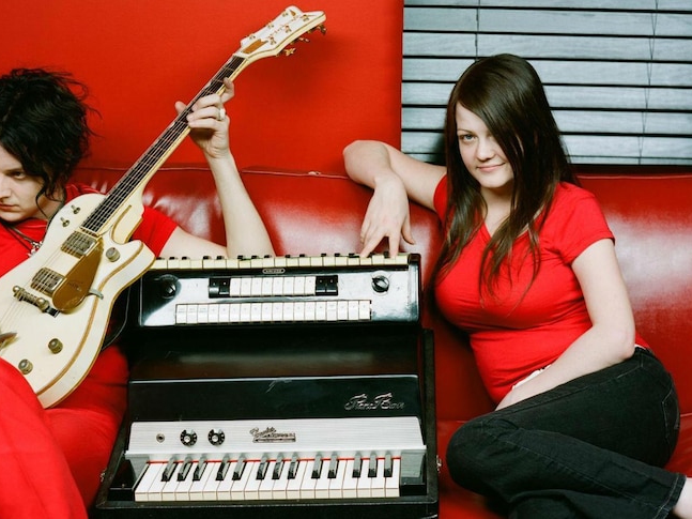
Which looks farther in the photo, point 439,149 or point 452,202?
point 439,149

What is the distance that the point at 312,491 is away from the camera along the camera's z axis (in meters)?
1.59

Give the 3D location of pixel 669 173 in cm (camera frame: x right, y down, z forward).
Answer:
(87, -23, 248)

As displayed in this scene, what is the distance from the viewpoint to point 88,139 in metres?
2.45

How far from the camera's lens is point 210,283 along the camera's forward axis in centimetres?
181

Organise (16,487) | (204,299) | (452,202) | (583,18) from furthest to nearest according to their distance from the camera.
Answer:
1. (583,18)
2. (452,202)
3. (204,299)
4. (16,487)

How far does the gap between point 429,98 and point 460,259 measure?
2.17ft

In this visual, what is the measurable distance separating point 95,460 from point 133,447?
0.44 feet

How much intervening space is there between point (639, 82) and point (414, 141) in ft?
2.14

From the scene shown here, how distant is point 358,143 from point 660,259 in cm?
82

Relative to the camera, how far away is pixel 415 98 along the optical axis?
102 inches

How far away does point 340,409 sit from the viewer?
1.70 metres

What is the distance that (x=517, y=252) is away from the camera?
205 centimetres

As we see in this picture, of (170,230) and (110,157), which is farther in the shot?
(110,157)

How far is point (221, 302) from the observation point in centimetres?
180

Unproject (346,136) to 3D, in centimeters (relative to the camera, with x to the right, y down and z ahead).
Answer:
(0, -36, 268)

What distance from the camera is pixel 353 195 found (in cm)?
237

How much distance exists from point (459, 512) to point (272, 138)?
1.34 m

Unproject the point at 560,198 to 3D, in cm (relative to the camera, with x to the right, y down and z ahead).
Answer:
(48, -14, 206)

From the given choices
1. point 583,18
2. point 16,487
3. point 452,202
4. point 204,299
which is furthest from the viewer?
point 583,18

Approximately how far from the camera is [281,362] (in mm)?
1755

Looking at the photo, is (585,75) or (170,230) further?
(585,75)

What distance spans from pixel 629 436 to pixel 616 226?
64 centimetres
